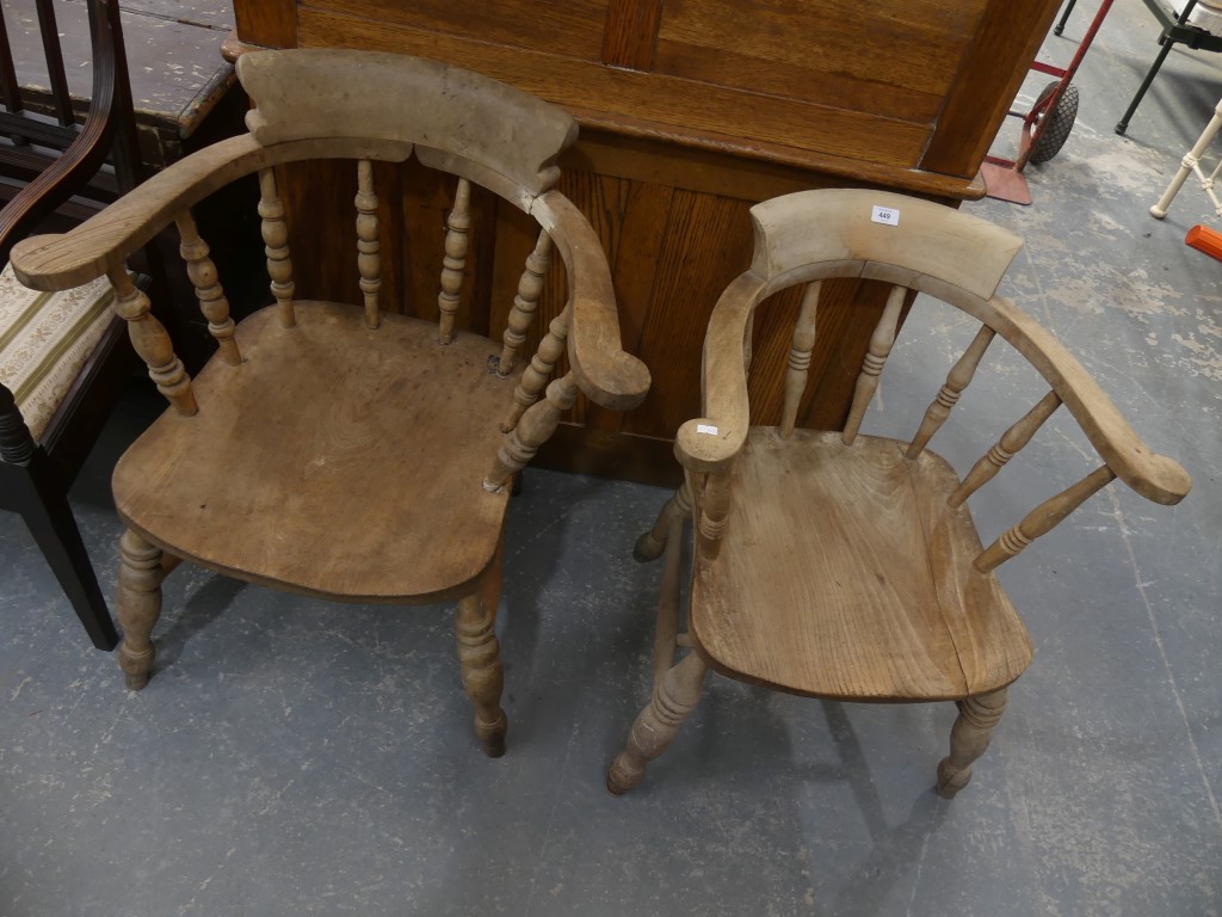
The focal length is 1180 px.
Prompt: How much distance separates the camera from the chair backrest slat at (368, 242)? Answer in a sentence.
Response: I'd estimate 1.43 meters.

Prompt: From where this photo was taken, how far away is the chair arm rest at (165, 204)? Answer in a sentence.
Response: It's 1.23 meters away.

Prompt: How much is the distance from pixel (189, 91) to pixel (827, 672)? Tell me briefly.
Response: Looks like 1.16 meters.

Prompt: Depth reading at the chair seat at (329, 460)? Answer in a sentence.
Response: That's 1.36 meters.

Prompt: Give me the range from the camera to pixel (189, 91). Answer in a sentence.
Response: I'd estimate 1.63 meters.

